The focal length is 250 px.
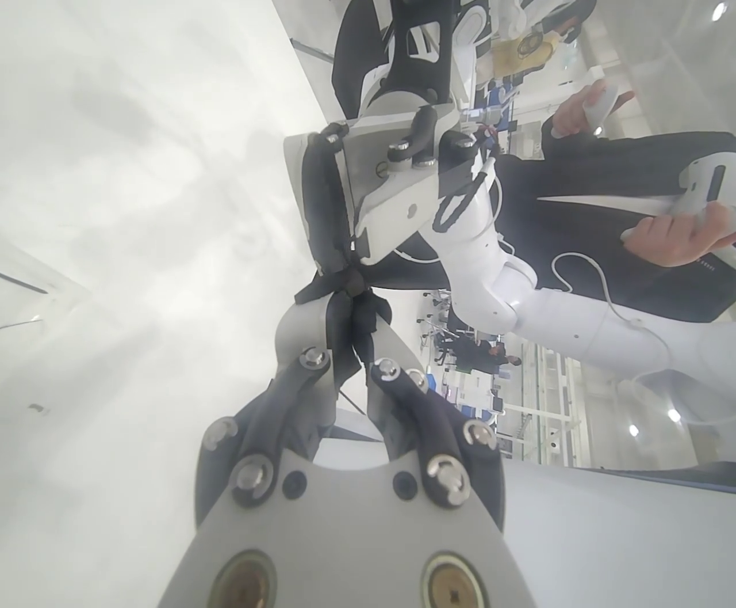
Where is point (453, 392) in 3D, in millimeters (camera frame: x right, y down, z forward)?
(1533, 1384, 3928)

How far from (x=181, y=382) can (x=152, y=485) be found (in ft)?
0.32

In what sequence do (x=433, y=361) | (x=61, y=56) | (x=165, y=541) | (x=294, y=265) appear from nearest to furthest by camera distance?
(x=61, y=56), (x=165, y=541), (x=294, y=265), (x=433, y=361)

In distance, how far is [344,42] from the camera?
0.88 meters

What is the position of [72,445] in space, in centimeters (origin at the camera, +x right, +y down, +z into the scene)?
(-21.9, 11.2, 19.9)

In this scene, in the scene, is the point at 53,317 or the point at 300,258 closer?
the point at 53,317

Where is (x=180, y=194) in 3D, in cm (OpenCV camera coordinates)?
(-17.6, -10.8, 26.0)

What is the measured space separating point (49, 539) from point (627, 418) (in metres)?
5.29

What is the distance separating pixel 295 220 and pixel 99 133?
0.747 ft

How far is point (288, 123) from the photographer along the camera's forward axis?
38.6cm

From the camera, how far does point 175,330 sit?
261 mm

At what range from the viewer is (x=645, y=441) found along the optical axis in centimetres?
330.9

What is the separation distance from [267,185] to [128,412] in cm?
30.0

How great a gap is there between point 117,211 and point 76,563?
28.7 centimetres

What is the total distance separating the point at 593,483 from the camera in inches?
10.58

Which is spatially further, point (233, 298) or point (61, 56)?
point (233, 298)

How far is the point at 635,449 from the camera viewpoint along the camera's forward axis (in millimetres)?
3336

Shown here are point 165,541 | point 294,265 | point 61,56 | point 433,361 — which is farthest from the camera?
point 433,361

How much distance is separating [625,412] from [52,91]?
17.623 feet

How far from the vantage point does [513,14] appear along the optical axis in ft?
4.12

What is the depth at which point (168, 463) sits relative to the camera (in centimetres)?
25.9

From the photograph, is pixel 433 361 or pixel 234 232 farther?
pixel 433 361

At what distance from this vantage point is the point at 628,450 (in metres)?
3.37
